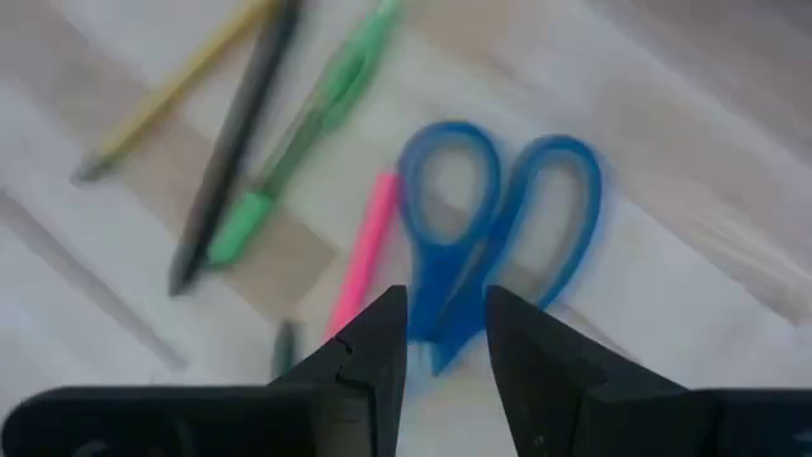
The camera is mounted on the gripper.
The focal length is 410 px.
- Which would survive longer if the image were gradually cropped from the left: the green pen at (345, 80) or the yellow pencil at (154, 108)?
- The green pen
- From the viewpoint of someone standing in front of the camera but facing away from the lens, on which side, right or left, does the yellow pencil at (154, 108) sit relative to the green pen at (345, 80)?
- Left
